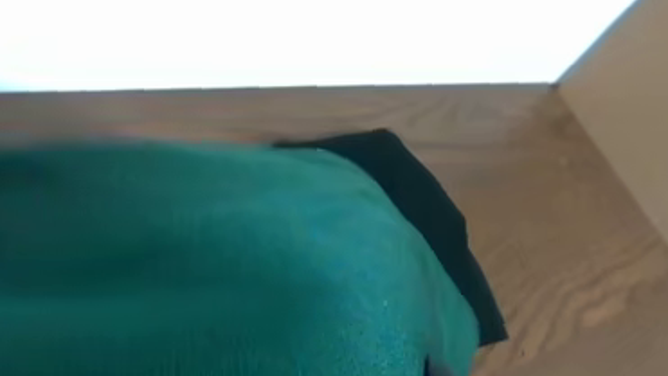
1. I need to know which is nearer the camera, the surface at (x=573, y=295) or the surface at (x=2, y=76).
the surface at (x=2, y=76)
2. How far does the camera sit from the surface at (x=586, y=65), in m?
0.836 m
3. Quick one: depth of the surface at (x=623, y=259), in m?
0.695 m
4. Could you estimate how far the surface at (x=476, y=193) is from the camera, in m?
0.625 m
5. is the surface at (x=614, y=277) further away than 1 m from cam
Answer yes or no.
no
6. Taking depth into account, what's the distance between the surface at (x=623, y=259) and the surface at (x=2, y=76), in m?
0.671 m
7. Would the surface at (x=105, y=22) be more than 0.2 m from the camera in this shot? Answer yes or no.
yes
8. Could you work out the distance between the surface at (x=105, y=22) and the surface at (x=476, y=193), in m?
0.394 m
